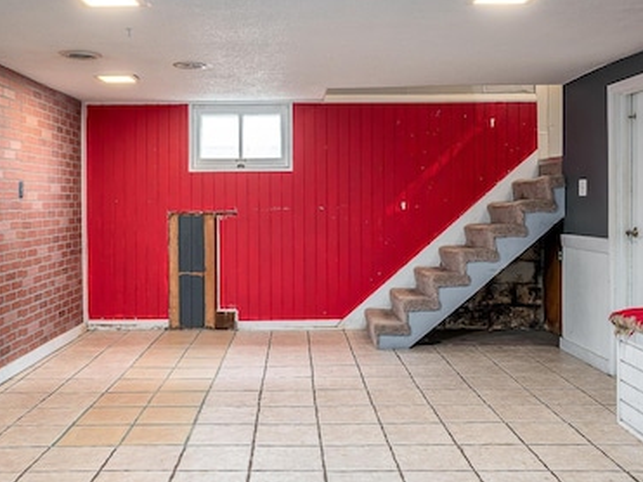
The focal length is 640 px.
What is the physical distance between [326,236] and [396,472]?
150 inches

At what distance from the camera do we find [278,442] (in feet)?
11.9

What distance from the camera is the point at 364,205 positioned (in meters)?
6.83

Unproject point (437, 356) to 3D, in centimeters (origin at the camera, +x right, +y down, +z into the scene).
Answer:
(102, 100, 570)

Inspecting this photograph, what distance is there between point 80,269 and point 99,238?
38 centimetres

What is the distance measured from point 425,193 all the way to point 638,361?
351 cm

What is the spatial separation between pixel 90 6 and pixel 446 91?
14.2 feet

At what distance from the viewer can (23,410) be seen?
13.7 ft

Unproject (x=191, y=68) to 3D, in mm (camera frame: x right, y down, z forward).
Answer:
(-1033, -1371, 4938)

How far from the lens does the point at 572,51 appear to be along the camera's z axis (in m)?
4.58

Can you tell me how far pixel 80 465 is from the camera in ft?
10.8

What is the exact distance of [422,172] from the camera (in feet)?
22.4

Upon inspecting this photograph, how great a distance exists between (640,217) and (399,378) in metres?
2.19

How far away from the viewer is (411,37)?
4.08 m

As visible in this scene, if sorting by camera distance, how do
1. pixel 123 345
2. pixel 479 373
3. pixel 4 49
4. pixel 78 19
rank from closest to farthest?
pixel 78 19
pixel 4 49
pixel 479 373
pixel 123 345

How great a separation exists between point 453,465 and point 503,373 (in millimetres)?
1931

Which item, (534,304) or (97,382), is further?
(534,304)

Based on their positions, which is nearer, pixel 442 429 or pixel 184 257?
pixel 442 429

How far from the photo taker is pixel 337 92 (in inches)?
262

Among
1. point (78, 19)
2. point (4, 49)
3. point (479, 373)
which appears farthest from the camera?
point (479, 373)

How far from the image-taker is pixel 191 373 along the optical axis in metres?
5.11

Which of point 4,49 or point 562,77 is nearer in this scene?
point 4,49

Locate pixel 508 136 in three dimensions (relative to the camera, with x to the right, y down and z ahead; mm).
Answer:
(2001, -1131, 6825)
